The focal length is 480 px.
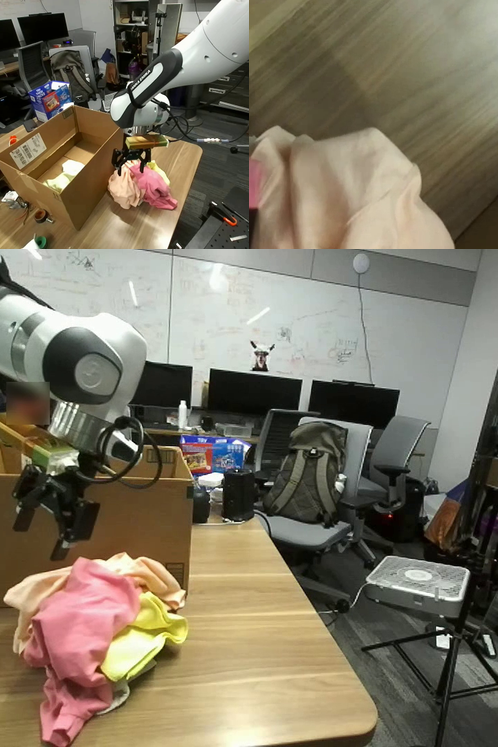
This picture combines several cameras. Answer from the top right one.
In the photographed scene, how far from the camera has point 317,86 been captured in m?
0.35

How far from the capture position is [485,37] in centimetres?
40.4

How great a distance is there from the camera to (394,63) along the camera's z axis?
1.228 feet

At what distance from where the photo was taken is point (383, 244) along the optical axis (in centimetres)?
23.1

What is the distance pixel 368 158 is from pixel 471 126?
17.9cm

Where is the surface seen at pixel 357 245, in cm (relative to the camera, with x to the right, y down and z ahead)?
(-0.7, 5.6, 22.2)

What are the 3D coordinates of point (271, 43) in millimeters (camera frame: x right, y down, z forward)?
(-73, -58, 339)

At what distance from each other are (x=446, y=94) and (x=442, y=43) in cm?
3.9

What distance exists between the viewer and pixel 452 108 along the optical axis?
39.2cm

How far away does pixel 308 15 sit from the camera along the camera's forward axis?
13.78 inches

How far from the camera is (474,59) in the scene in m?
0.40

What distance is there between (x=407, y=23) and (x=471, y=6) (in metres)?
0.06

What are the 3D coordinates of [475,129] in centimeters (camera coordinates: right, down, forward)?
(7.9, 0.4, 40.0)

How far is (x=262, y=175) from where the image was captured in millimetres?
218

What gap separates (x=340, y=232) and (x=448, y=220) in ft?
0.60

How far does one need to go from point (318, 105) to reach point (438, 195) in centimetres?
11.9

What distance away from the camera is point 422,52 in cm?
38.3

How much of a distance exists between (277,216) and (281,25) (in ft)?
0.56
